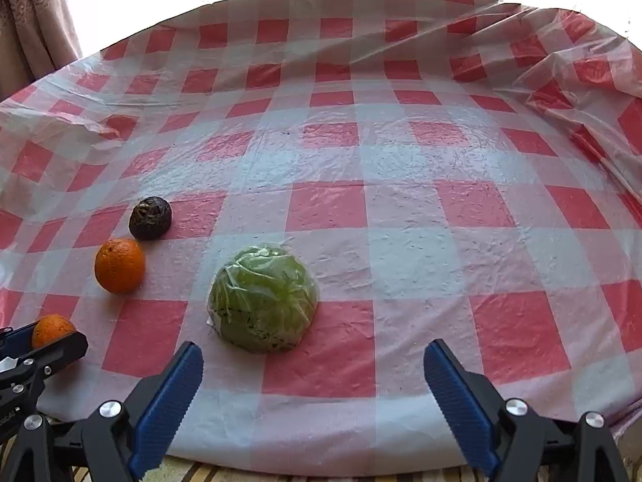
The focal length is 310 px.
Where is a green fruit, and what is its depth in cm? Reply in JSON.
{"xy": [263, 296], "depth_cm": 14.7}
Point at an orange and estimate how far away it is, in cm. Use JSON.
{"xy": [118, 260], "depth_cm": 17.8}
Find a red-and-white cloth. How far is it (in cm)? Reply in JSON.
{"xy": [453, 155], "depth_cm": 25.3}
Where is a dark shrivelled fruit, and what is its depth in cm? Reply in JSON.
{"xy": [152, 216], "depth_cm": 21.9}
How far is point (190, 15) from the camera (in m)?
0.41
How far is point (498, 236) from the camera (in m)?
0.19
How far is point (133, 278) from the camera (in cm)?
18.6
